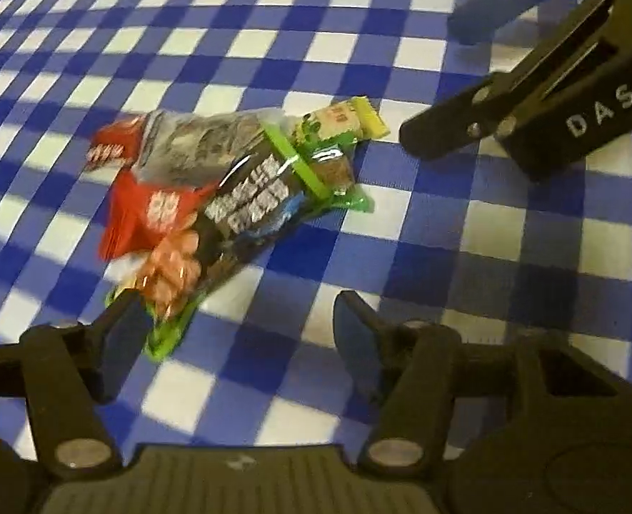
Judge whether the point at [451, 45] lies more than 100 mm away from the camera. yes
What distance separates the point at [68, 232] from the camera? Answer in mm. 281 mm
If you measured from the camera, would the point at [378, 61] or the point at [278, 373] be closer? the point at [278, 373]
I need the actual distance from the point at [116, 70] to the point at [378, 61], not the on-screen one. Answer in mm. 189 mm
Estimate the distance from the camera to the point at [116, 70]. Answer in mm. 346 mm
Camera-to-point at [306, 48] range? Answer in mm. 313 mm
